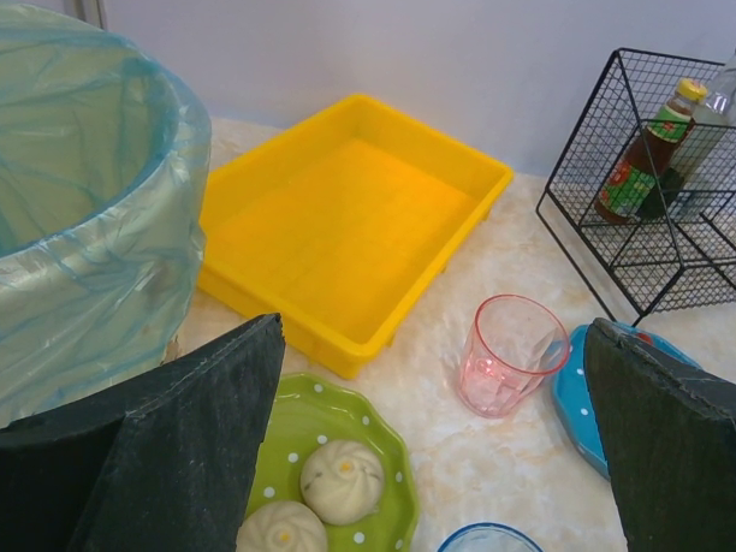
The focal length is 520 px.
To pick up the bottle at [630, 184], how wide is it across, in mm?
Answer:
48 mm
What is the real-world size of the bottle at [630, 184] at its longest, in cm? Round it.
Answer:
19 cm
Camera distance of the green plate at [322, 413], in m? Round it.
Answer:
0.42 m
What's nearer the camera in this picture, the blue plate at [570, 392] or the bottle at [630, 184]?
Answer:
the blue plate
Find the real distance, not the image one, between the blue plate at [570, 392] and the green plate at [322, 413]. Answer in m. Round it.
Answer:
0.24 m
